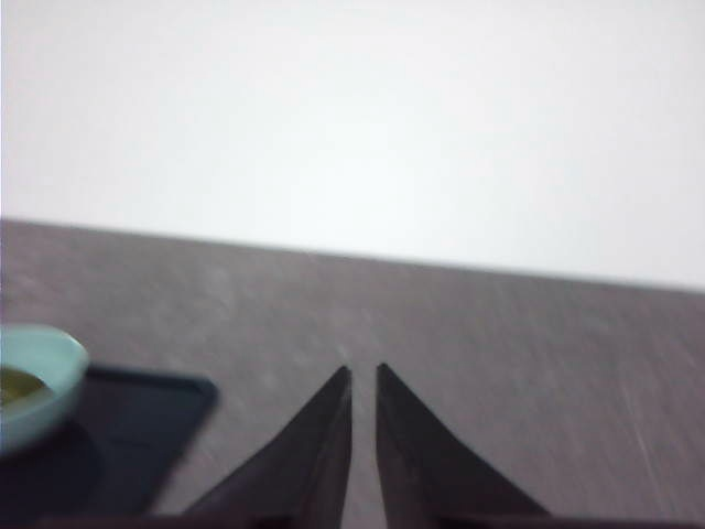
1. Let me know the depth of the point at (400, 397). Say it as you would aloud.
Ten centimetres.
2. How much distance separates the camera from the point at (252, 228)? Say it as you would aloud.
Seventy-six centimetres.
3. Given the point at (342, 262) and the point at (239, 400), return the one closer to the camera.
The point at (239, 400).
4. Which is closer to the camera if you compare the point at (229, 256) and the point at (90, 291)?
The point at (90, 291).
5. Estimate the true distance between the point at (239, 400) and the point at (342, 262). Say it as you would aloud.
Thirty-three centimetres.
